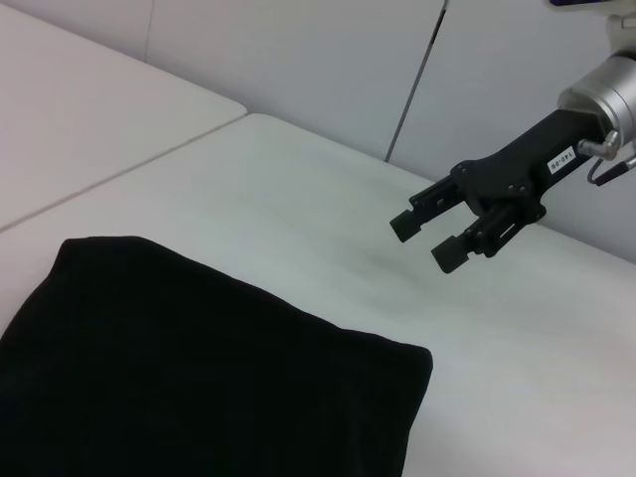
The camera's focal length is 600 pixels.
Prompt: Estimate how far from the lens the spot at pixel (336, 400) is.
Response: about 386 millimetres

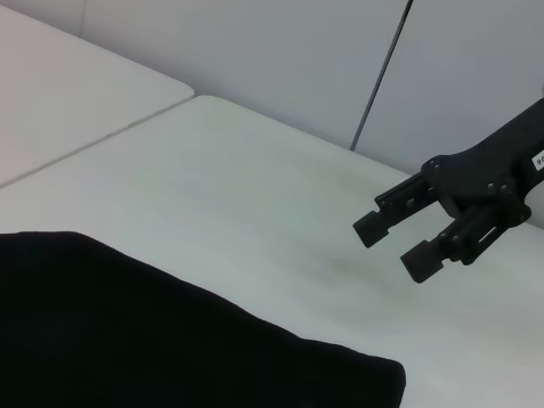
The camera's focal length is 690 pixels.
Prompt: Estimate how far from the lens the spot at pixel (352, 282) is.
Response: about 564 millimetres

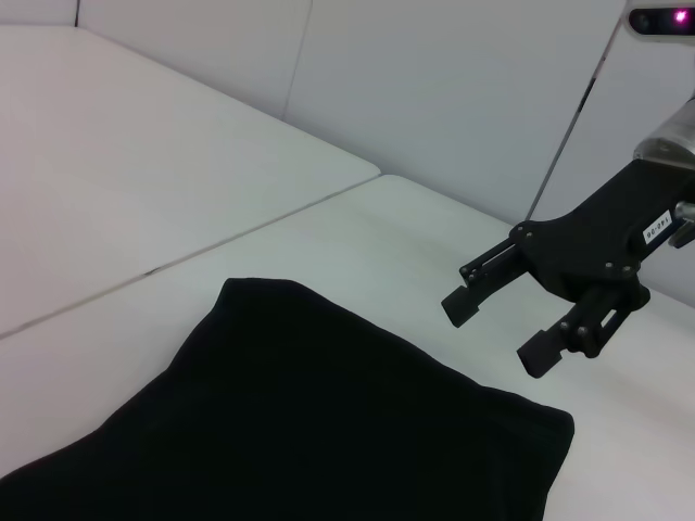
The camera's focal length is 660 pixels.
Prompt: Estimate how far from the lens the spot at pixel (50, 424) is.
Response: about 358 millimetres

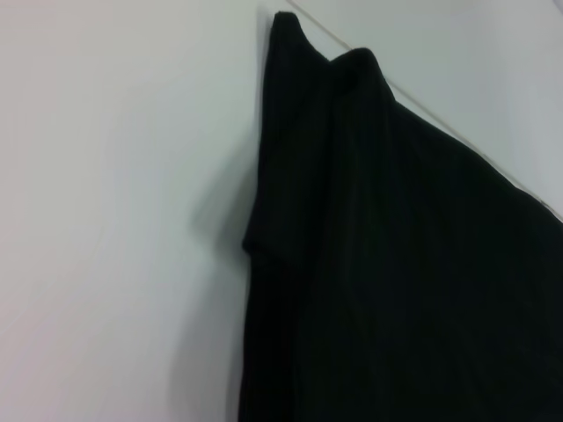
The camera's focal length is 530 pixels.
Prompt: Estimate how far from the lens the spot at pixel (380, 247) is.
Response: about 278 millimetres

